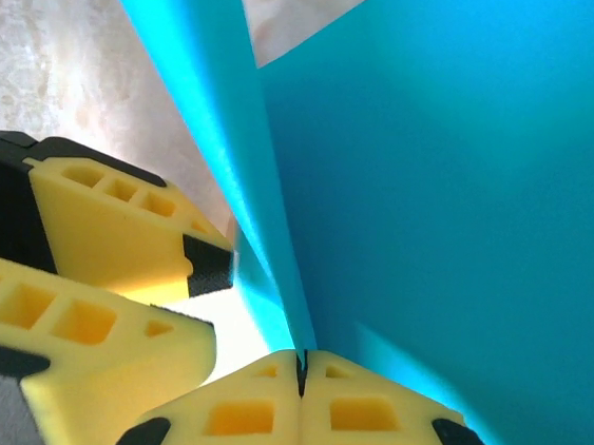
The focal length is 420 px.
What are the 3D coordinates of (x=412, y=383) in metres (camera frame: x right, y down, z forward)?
(0.027, 0.038, 0.099)

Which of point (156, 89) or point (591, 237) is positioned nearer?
point (591, 237)

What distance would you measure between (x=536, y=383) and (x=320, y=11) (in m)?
0.092

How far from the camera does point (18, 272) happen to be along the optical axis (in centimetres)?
8.6

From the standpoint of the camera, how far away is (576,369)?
0.071 m

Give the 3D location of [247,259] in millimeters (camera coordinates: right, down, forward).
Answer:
(-16, 12, 133)

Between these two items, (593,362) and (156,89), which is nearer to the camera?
(593,362)

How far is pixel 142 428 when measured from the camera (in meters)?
0.062

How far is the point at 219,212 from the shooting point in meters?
0.149

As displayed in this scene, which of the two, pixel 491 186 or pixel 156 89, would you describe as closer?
pixel 491 186

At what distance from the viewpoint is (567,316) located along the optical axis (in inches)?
2.79

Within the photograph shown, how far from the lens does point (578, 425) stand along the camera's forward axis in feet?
0.239

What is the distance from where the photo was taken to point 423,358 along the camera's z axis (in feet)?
0.311

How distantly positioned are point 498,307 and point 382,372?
0.038 m

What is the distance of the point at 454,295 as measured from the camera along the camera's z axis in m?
0.086

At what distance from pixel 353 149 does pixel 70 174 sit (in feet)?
0.279

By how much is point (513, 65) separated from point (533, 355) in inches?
2.06

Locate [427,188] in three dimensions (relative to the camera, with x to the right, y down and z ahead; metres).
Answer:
(0.027, -0.007, 0.086)

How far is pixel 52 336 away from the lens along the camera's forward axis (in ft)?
0.255

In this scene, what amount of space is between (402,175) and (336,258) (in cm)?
3.1

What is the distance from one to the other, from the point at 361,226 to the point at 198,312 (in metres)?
0.103

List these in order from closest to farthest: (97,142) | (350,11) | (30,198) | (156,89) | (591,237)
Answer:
1. (591,237)
2. (350,11)
3. (30,198)
4. (156,89)
5. (97,142)

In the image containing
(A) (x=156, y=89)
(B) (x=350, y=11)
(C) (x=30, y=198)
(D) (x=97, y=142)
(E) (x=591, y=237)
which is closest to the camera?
(E) (x=591, y=237)
